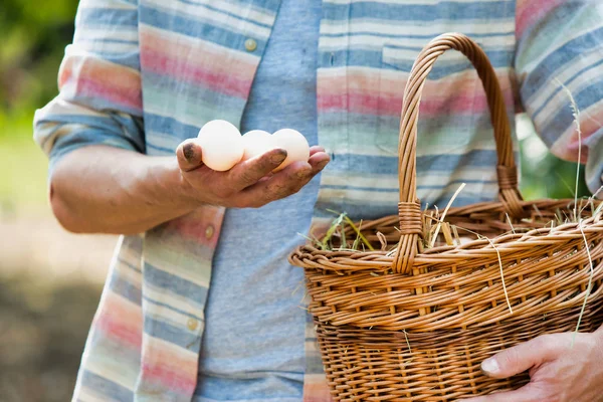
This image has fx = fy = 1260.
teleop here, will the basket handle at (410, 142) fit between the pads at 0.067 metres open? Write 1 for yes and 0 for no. 0
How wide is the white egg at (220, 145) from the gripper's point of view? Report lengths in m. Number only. 0.04
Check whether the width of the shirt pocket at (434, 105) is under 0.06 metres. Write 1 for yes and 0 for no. 0
